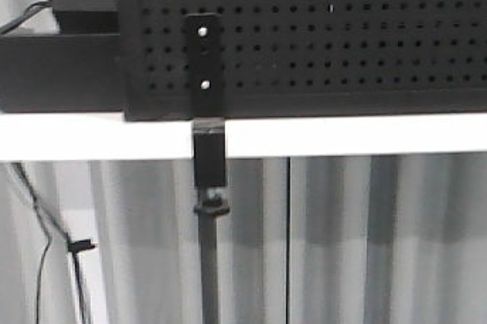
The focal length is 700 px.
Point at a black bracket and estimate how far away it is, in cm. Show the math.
Pixel: (203, 29)
Opposite edges: (202, 14), (210, 215)
Apparent span = sqrt((210 - 202)**2 + (215 - 14)**2) = 201 px
Real span ~ 18.4 cm
Distance = focal length * real span / apparent span = 700 * 18.4 / 201 = 64.1 cm
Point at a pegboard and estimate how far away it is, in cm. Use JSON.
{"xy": [339, 29], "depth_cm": 62.5}
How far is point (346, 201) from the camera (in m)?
1.432
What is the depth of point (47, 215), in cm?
105.9
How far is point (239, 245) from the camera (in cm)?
148.8
